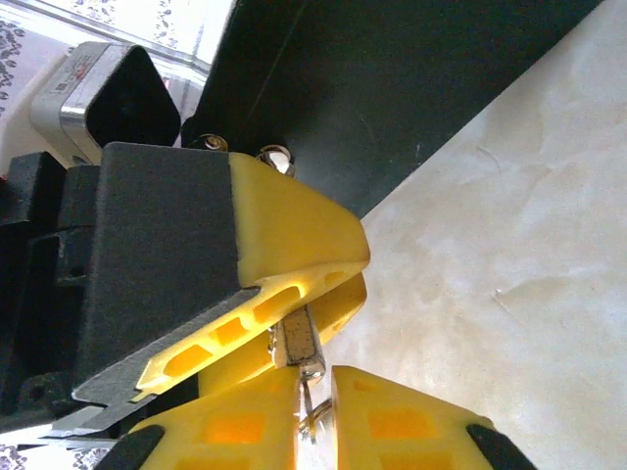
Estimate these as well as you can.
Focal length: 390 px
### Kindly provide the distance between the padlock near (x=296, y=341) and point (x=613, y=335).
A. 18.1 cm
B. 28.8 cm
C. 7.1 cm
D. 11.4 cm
C. 7.1 cm

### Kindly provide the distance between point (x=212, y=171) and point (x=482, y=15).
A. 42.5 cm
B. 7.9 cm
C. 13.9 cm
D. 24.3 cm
B. 7.9 cm

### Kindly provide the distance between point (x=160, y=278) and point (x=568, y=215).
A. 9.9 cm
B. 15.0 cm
A. 9.9 cm

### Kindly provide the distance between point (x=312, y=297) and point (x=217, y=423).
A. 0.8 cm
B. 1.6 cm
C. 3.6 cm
C. 3.6 cm

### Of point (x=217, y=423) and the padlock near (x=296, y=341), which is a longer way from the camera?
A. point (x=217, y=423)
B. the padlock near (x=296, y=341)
B. the padlock near (x=296, y=341)

